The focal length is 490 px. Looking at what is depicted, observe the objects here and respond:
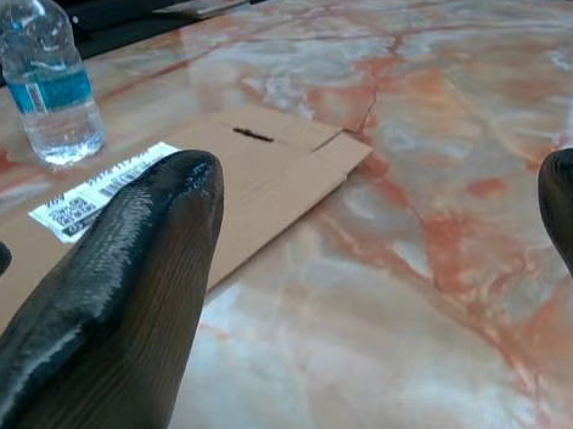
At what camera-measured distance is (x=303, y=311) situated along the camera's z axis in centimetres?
22.0

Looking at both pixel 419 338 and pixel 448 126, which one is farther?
pixel 448 126

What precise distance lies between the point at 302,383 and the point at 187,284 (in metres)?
0.122

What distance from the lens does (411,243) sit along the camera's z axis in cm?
25.1

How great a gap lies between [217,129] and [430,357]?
22.6 centimetres

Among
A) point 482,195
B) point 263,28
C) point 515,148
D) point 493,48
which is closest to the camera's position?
point 482,195

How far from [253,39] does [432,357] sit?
1.742ft

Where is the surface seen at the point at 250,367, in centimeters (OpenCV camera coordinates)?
(-1.4, 6.0, 19.8)

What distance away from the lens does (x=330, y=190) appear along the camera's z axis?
290 mm

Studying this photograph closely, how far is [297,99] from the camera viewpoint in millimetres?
433

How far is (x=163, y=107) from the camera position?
0.447m

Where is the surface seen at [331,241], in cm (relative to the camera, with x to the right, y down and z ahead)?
(2.4, 1.4, 26.0)

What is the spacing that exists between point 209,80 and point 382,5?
387 mm

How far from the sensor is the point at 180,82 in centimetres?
50.4

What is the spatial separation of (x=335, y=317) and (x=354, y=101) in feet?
0.818

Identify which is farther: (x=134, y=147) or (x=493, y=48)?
(x=493, y=48)

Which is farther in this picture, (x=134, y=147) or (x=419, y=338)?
(x=134, y=147)

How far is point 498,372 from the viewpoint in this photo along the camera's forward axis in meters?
0.184

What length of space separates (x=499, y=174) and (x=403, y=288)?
0.123 m

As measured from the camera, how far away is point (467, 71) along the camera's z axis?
459 millimetres

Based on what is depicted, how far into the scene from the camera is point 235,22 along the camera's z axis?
729 millimetres

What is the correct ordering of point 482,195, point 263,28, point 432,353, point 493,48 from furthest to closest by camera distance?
1. point 263,28
2. point 493,48
3. point 482,195
4. point 432,353

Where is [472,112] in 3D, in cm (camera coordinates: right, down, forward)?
(14.8, -8.1, 37.9)
